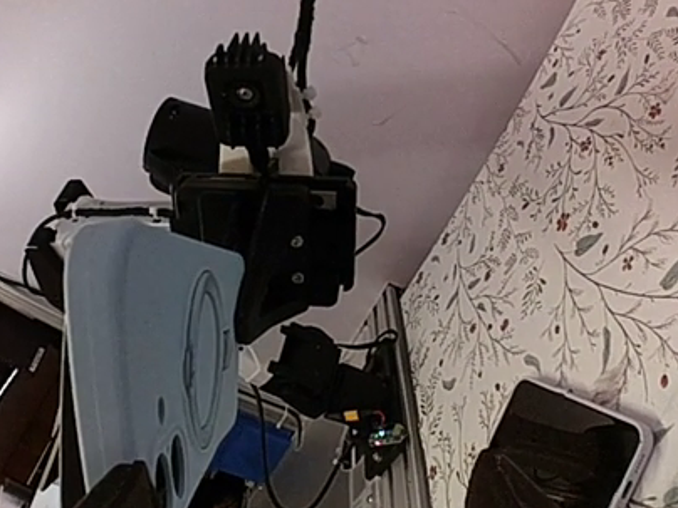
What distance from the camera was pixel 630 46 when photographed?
17.99 inches

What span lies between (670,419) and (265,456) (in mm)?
802

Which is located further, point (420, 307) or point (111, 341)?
point (420, 307)

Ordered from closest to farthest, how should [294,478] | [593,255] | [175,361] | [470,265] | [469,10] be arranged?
[175,361], [593,255], [470,265], [469,10], [294,478]

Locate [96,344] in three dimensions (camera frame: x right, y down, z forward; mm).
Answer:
(-43, 17, 96)

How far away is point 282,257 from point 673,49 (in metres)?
0.36

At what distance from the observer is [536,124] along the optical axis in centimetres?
59.3

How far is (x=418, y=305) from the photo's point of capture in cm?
70.8

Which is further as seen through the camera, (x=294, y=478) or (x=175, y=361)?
(x=294, y=478)

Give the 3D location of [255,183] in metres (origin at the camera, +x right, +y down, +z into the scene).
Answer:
(-0.043, -0.036, 0.291)

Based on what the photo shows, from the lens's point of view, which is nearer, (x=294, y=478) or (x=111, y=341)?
(x=111, y=341)

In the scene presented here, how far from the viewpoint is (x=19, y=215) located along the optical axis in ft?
2.60

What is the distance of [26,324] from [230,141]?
0.85 metres

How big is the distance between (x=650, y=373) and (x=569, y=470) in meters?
0.08

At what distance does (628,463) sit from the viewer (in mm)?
280

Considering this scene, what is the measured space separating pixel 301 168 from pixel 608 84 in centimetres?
33.7

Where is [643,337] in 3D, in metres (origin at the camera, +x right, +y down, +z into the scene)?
(0.193, 0.056, 0.327)

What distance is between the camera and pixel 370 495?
0.58m

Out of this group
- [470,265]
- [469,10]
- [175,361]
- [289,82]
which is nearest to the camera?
[175,361]

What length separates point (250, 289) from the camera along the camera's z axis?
0.24 meters

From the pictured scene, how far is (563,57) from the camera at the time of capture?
58.5 centimetres

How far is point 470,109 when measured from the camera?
73.0 centimetres

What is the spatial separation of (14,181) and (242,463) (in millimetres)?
612
